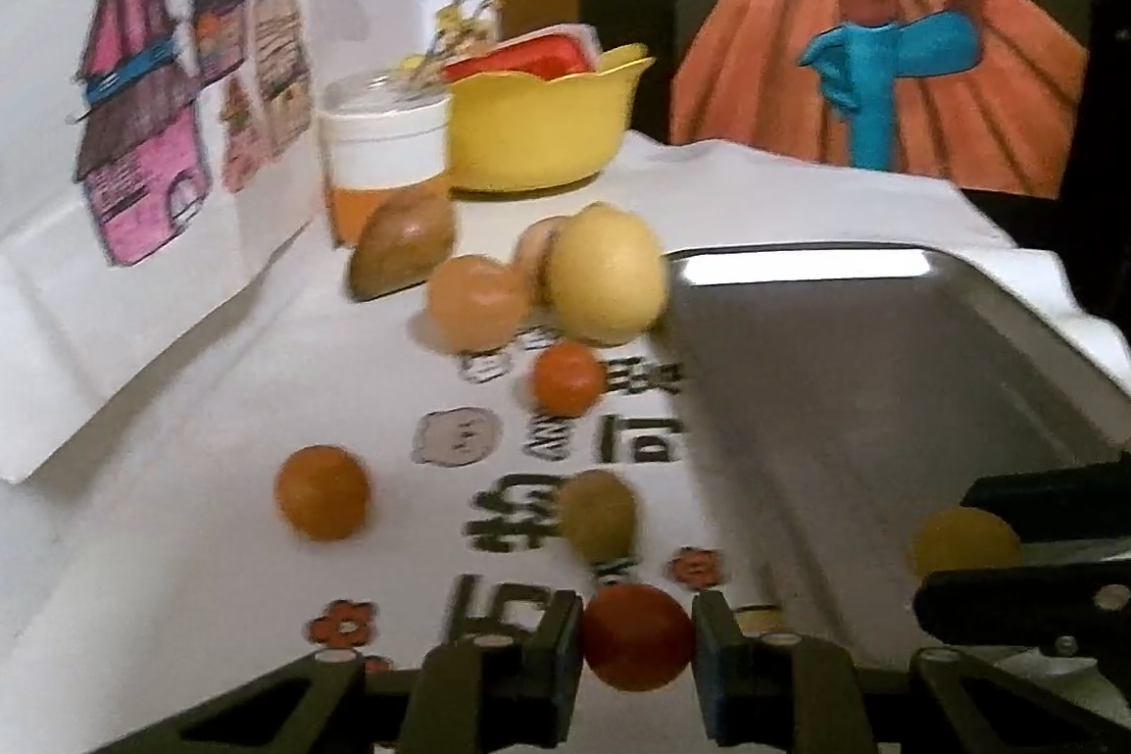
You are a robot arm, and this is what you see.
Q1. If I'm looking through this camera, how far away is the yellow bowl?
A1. 46.6 cm

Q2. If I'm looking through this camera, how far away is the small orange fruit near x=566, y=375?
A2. 27.9 cm

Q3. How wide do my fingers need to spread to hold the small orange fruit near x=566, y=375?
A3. 3.0 cm

